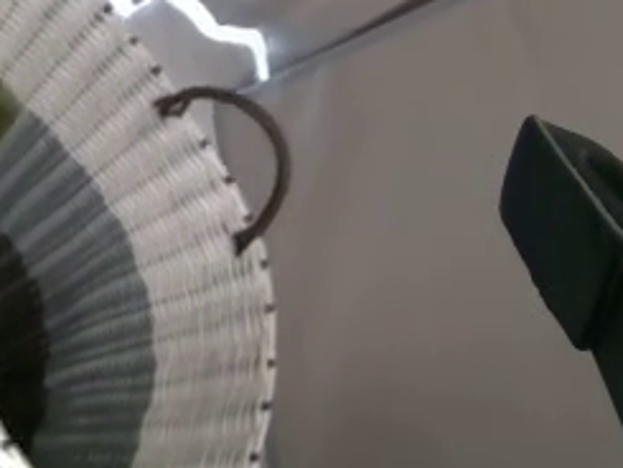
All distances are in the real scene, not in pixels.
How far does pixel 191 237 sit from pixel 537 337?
0.60m

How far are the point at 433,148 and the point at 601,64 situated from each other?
0.26 m

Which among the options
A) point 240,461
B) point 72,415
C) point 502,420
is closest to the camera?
point 240,461

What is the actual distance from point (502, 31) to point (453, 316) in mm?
432

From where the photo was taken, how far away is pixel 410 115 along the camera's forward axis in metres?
1.35

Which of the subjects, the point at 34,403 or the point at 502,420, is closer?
the point at 34,403

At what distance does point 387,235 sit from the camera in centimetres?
132.3

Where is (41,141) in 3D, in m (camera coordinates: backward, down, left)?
(-0.756, -0.088, 0.257)

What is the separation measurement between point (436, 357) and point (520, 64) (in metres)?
0.44

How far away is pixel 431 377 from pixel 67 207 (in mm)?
639

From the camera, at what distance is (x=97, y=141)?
73.6cm

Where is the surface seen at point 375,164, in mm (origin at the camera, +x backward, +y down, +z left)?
(-1365, -114, -95)

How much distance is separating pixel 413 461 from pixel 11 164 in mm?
719

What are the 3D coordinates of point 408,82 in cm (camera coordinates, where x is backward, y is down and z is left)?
(-136.8, -24.5, -14.9)

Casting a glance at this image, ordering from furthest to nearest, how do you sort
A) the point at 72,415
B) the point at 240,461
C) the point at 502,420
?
the point at 502,420 → the point at 72,415 → the point at 240,461

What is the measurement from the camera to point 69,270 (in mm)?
815

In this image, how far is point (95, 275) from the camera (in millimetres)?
799

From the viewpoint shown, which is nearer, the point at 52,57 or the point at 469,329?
the point at 52,57

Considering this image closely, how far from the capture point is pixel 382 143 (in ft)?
4.49

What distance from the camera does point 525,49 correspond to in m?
1.27

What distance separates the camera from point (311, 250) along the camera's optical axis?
1.39 metres

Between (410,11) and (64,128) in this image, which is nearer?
(64,128)

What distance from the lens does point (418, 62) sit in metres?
1.37
